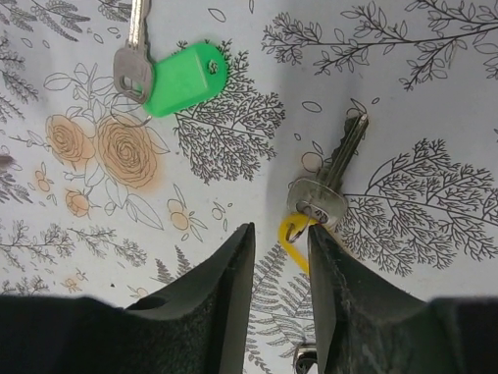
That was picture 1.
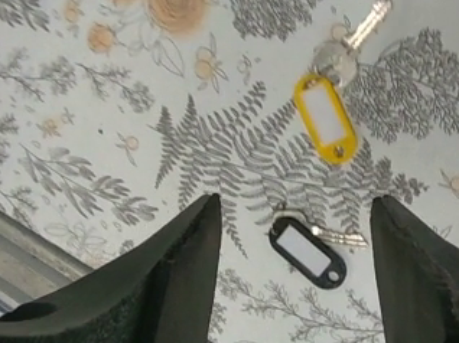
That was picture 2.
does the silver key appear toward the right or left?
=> right
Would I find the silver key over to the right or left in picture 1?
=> left
